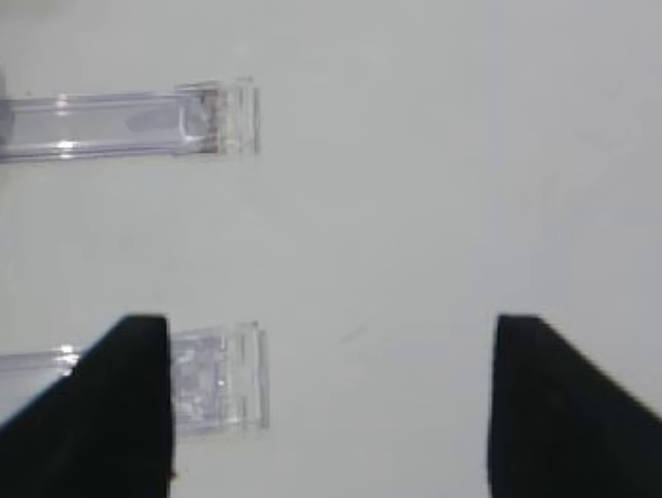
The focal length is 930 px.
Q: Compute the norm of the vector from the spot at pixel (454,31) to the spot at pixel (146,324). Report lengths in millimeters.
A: 357 mm or so.
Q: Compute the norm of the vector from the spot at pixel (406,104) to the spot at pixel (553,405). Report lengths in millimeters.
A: 334 mm or so.
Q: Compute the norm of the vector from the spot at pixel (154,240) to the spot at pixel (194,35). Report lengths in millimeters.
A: 118 mm or so.
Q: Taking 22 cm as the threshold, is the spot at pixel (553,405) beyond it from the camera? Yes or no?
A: No
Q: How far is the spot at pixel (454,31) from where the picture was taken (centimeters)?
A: Estimated at 44.4 cm.
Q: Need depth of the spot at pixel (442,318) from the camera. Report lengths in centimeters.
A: 36.1 cm.
